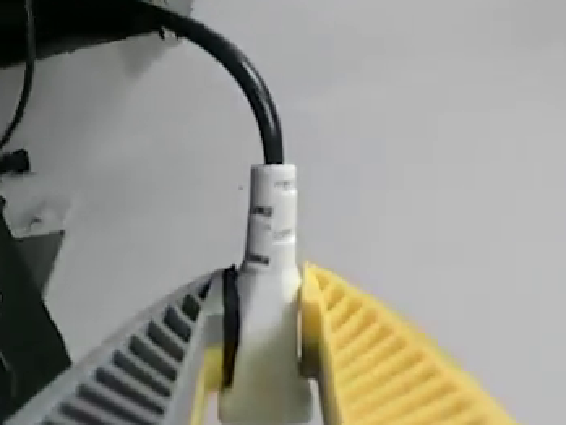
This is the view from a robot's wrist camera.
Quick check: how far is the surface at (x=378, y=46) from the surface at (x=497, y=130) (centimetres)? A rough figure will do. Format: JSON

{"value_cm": 30}

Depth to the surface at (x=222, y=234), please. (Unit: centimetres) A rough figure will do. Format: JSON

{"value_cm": 111}

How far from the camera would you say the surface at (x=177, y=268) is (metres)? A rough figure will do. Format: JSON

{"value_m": 1.09}

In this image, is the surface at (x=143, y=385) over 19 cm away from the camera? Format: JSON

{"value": false}

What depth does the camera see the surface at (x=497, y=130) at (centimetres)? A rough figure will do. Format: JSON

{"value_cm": 113}

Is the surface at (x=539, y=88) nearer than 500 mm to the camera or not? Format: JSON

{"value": false}

